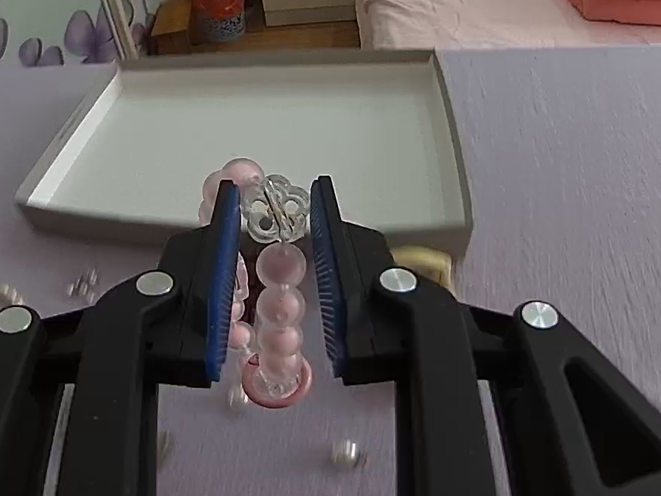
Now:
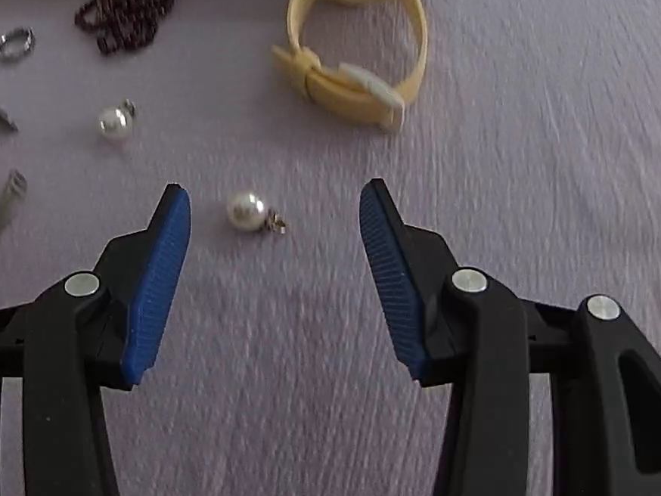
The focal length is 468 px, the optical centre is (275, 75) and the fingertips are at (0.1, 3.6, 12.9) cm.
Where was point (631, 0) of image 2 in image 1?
[623, 230]
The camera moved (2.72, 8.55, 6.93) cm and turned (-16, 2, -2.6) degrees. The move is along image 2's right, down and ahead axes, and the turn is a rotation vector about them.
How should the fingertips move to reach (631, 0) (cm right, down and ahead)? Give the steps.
Match in image 1: (623, 230)
Lens distortion: too large to triangulate
Estimated depth ≈ 20.0 cm
Right of the camera ≈ 19.7 cm
Down from the camera ≈ -4.2 cm
From the fingertips = (right, down, depth) - fingertips = (19.7, -4.2, 20.0) - (0.1, 3.6, 12.9) = (19.6, -7.8, 7.1) cm
Would closing now pinch that exact spot? no
